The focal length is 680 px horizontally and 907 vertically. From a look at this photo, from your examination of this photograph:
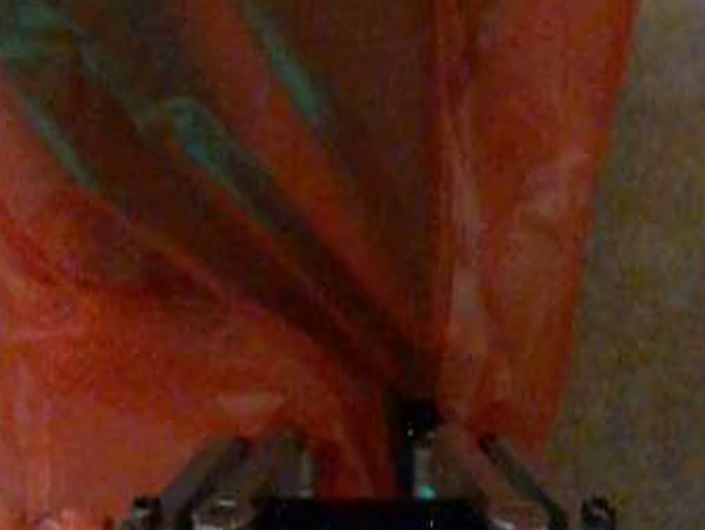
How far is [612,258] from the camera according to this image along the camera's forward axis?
366 millimetres

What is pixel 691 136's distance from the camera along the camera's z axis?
0.401 meters

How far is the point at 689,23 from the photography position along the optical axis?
448 millimetres

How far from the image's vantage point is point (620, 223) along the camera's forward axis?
37.8 cm
